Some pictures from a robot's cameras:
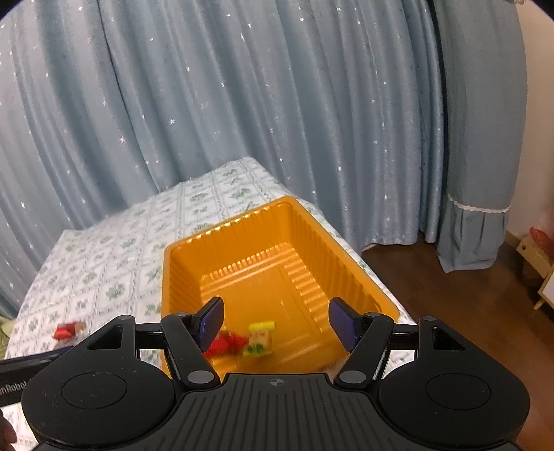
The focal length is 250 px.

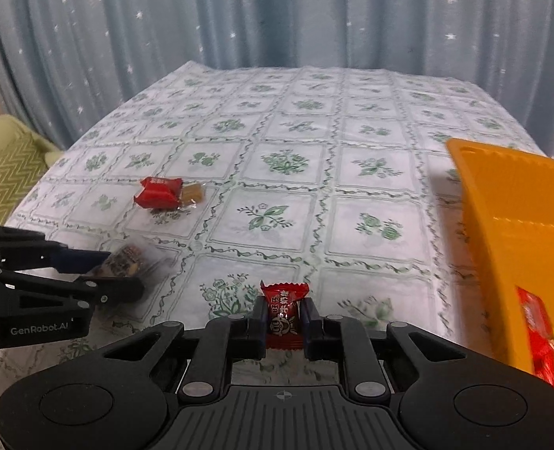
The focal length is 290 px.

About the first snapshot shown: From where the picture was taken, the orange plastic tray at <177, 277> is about 33.9 cm away.
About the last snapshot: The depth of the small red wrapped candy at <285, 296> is 13.9 cm.
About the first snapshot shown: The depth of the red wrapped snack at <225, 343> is 26.4 cm.
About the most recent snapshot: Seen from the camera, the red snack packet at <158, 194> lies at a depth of 26.5 cm.
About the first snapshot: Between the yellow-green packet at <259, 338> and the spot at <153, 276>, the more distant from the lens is the spot at <153, 276>.
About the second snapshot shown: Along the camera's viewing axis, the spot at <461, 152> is 21.1 cm out.
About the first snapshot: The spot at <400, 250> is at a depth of 134.6 cm.
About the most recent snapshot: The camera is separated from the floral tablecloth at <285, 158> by 32.6 cm.
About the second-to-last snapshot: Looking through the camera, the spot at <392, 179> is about 114.1 cm away.
